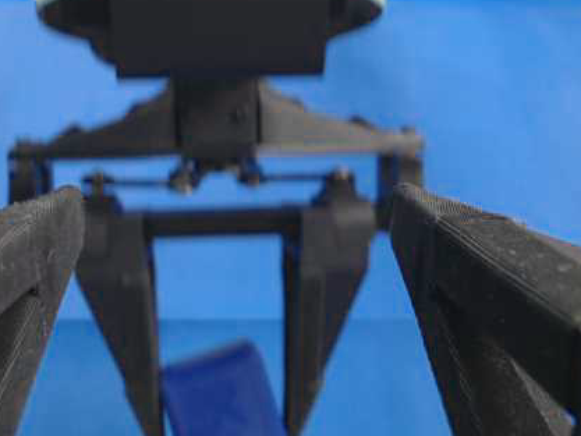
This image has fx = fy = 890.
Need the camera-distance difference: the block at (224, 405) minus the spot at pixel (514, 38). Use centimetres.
-33.2 cm.
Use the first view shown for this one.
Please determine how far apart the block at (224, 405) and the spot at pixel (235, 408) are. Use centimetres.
0.4 cm.
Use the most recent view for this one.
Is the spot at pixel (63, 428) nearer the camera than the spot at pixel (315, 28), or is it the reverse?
The spot at pixel (315, 28).
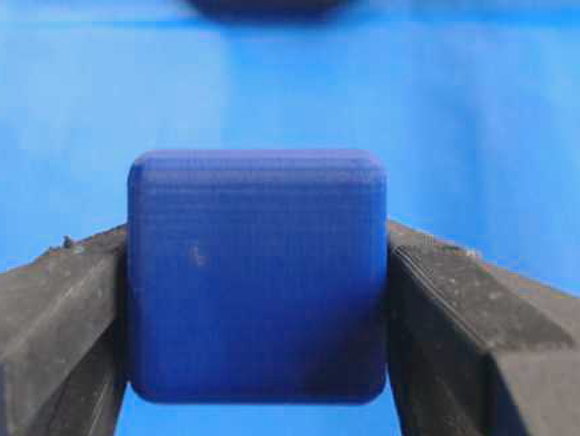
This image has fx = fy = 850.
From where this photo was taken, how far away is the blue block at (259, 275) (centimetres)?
13.8 cm.
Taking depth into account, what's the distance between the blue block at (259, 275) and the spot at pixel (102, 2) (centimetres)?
49.2 cm.
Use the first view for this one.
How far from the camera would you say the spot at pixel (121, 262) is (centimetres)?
26.6 cm.
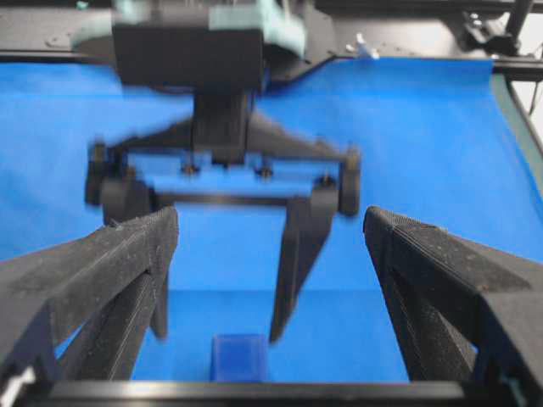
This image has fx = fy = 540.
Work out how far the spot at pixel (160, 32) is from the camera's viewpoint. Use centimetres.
22.4 cm.
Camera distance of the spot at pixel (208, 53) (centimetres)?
22.9 cm.
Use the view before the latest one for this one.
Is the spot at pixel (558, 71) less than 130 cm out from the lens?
Yep.
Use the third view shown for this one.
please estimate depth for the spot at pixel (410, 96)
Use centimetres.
63.2 cm.
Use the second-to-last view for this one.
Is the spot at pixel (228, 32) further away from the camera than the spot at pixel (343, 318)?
Yep.
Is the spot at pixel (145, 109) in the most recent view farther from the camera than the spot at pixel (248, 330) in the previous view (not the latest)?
Yep.
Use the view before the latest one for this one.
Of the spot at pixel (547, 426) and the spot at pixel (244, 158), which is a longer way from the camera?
The spot at pixel (244, 158).
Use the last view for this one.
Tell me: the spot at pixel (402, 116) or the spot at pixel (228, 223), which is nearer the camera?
The spot at pixel (228, 223).
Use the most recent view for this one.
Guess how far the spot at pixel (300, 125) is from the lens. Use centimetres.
58.9 cm.
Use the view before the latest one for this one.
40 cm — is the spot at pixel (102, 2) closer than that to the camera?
Nope.
